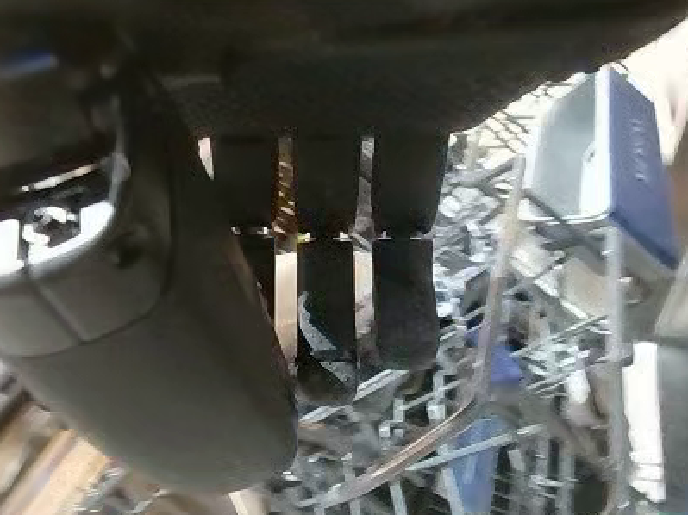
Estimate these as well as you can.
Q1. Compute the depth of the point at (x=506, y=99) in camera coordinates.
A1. Around 7.2 cm.

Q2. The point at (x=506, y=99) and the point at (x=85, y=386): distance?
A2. They're about 6.5 cm apart.

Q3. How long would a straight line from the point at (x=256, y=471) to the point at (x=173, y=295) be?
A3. Looks like 4.6 cm.

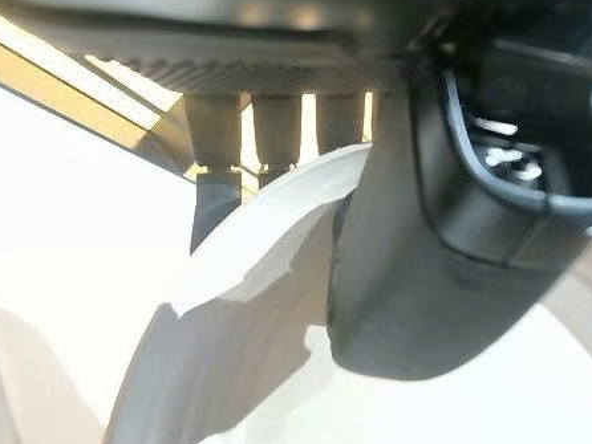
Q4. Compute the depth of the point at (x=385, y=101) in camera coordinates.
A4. Around 6.7 cm.

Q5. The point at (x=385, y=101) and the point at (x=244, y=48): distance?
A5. They're about 2.4 cm apart.

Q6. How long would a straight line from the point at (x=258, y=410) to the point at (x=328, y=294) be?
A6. Looks like 4.3 cm.

